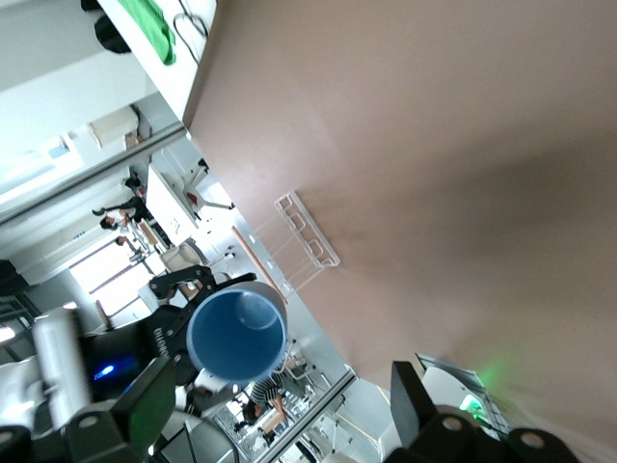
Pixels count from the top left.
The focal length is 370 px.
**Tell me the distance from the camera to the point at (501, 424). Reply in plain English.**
The distance from the camera to the point at (501, 424) is 0.845 meters.

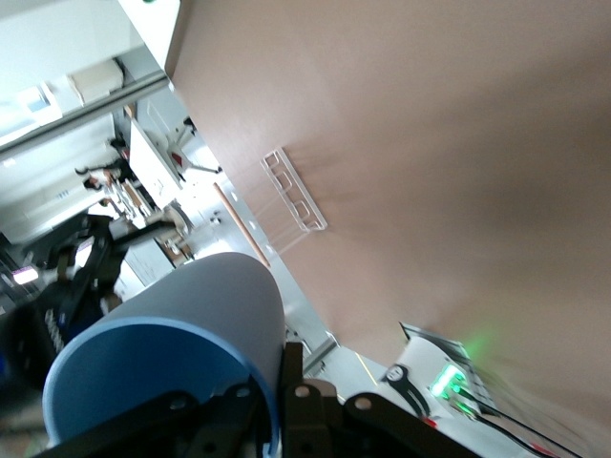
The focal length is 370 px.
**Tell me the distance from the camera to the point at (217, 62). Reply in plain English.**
The distance from the camera to the point at (217, 62) is 0.874 meters.

